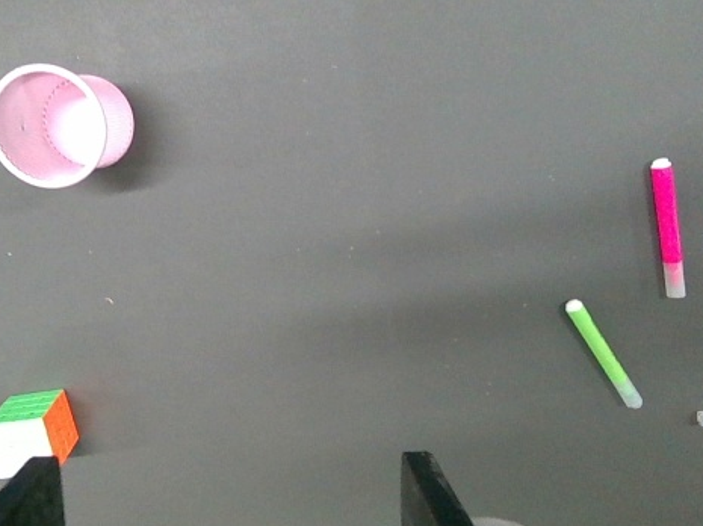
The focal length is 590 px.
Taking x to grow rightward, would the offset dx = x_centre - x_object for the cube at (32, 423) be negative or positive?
positive
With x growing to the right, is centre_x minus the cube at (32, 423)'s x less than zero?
no
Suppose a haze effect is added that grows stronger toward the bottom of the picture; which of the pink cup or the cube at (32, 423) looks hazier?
the cube
